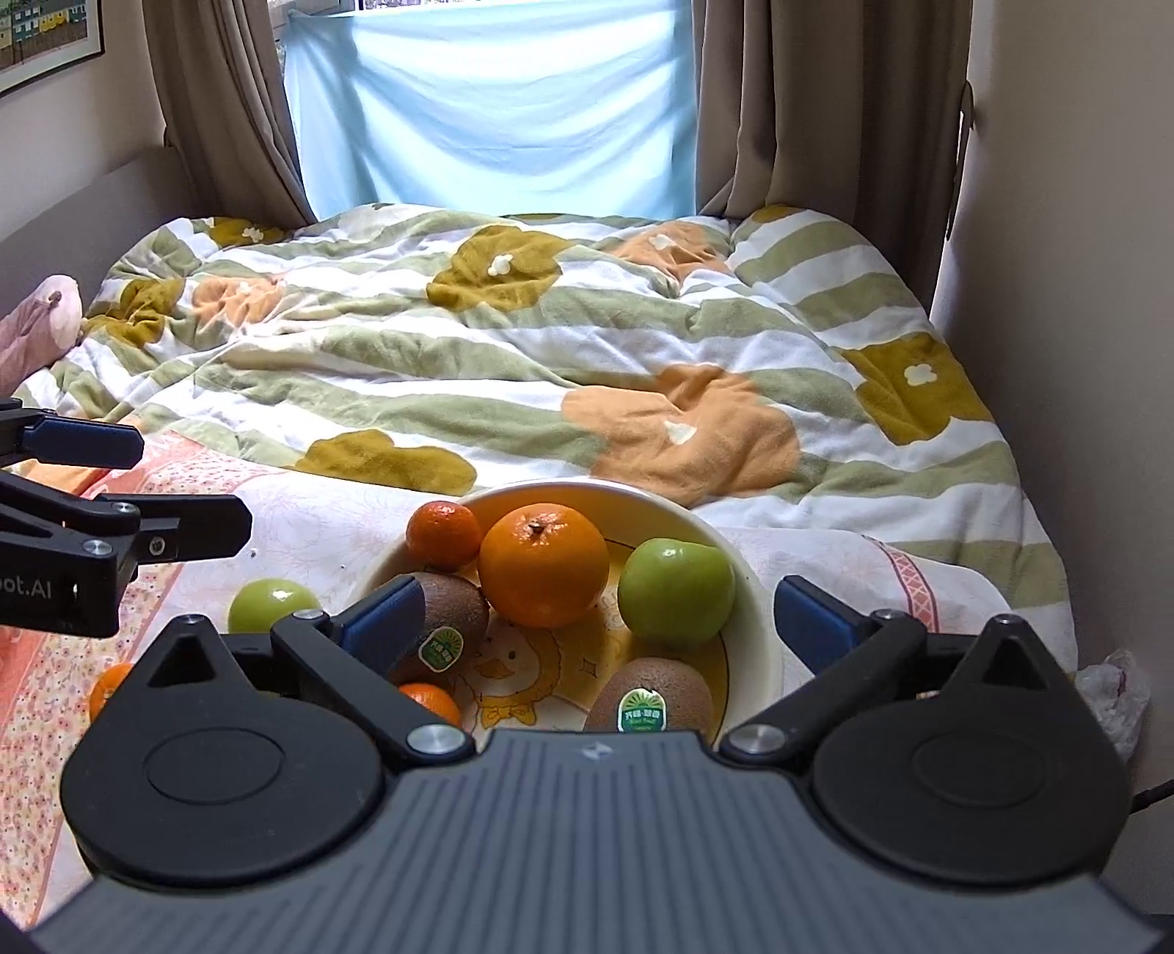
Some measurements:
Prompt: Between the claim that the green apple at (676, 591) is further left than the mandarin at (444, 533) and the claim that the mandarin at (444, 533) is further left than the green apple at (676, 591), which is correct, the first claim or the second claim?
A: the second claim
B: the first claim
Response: A

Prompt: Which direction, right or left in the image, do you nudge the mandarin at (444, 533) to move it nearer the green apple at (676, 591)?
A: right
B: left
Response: A

